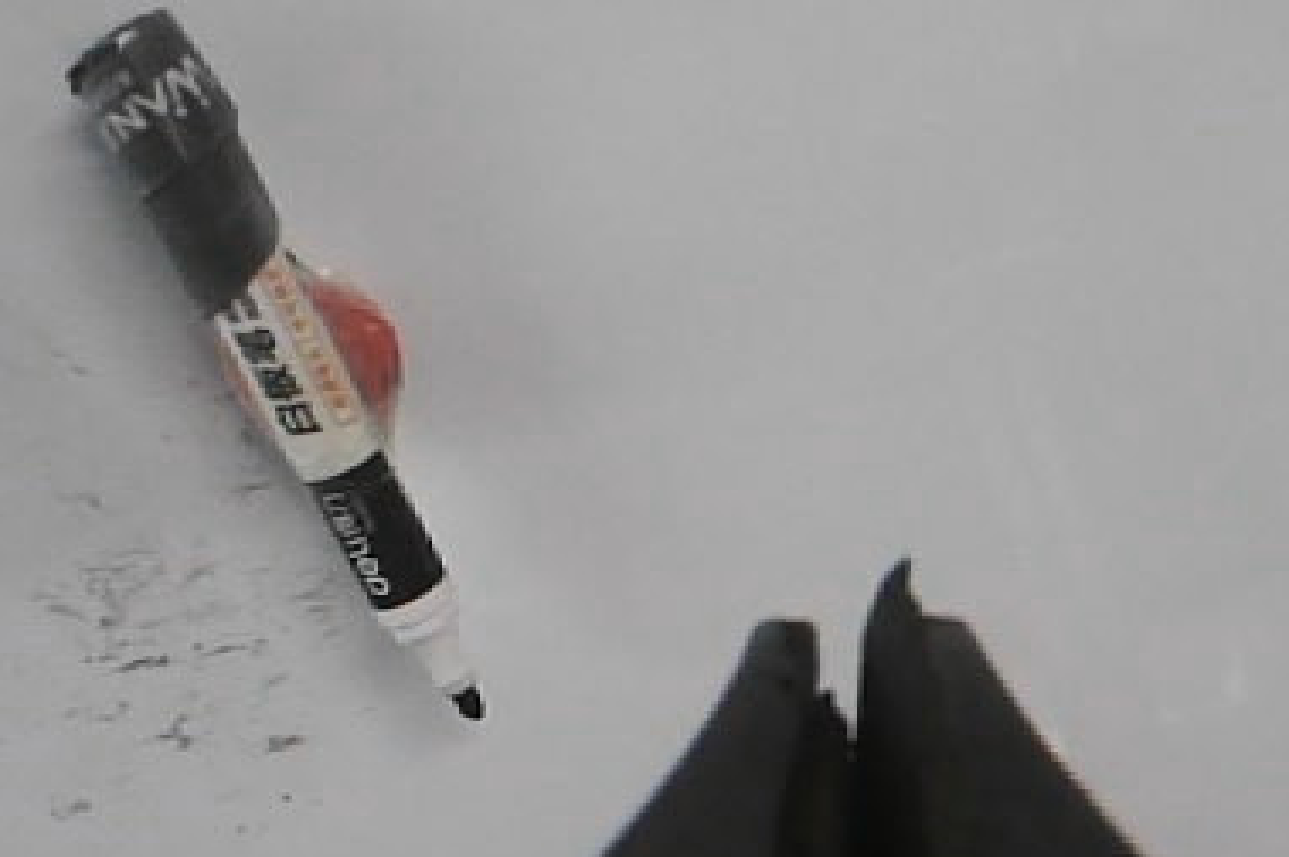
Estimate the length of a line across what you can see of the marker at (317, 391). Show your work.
Physical size ≈ 12.8 cm
Opposite edges: (116, 32), (471, 667)
Apparent size = √((471 - 116)² + (667 - 32)²) = 727 px
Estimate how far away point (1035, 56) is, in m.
0.330
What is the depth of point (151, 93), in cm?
26.4
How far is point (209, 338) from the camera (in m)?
0.306
